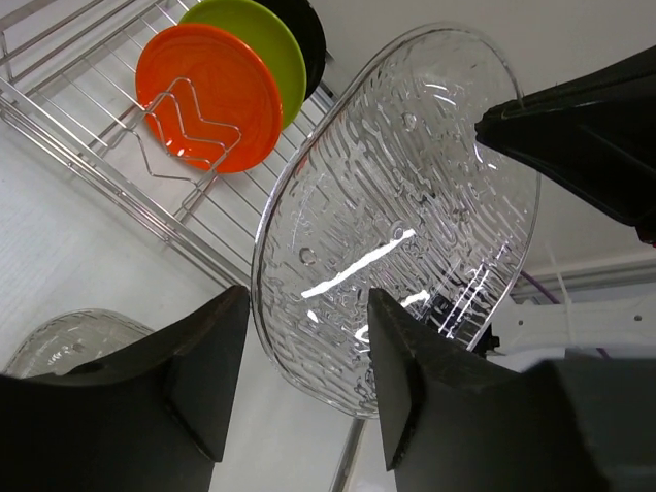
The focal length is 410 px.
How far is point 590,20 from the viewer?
0.504 m

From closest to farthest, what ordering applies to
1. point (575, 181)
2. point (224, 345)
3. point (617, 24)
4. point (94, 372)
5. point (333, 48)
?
point (94, 372), point (224, 345), point (575, 181), point (617, 24), point (333, 48)

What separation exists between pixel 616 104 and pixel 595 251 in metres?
0.695

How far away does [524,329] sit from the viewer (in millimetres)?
513

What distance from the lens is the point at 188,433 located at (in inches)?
3.37

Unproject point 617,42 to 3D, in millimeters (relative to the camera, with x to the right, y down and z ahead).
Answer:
(362, -254, 511)

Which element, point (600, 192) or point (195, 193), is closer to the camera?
point (600, 192)

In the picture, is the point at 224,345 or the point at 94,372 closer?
the point at 94,372

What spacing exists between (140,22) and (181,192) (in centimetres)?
20.5

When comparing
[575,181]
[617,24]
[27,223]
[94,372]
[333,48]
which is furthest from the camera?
[333,48]

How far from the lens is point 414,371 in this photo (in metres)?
0.073

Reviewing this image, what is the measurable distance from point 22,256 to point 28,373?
0.326 ft

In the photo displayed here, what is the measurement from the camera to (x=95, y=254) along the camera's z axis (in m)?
0.379

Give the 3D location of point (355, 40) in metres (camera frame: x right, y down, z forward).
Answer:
(0.043, -0.322, 0.636)

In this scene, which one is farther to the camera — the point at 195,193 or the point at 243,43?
the point at 195,193

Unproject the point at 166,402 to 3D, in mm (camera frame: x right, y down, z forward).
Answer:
(-30, 29, 75)

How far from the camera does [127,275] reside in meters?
0.394

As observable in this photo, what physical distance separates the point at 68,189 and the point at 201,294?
0.539 ft

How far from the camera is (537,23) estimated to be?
1.732 feet

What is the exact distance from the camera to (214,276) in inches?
17.87

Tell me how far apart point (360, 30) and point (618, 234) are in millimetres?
543

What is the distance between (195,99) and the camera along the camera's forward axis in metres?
0.399

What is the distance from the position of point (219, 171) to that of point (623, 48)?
52.3cm
